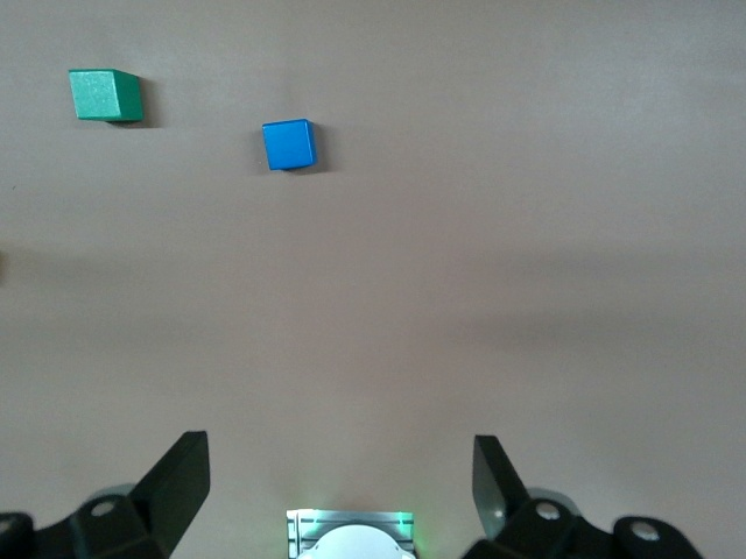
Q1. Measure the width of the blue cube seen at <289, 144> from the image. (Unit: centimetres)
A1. About 5.3 centimetres, judging by the image.

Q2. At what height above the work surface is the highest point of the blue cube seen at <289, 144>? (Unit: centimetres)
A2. It reaches 4.6 centimetres.

